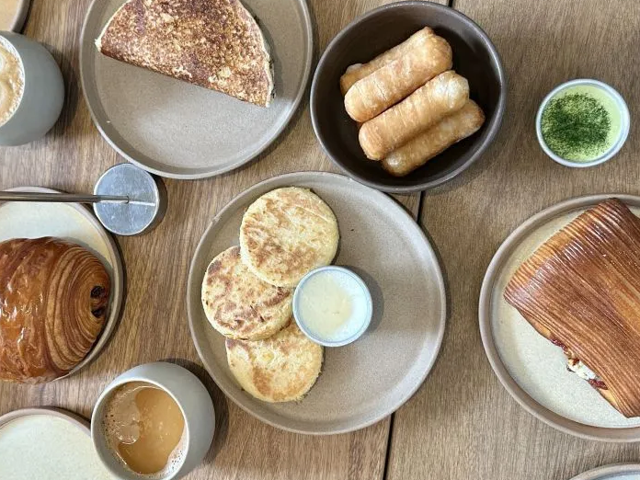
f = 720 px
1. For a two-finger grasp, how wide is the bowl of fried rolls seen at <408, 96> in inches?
5.3 in
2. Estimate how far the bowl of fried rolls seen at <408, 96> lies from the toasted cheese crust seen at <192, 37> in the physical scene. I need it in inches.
6.8 in
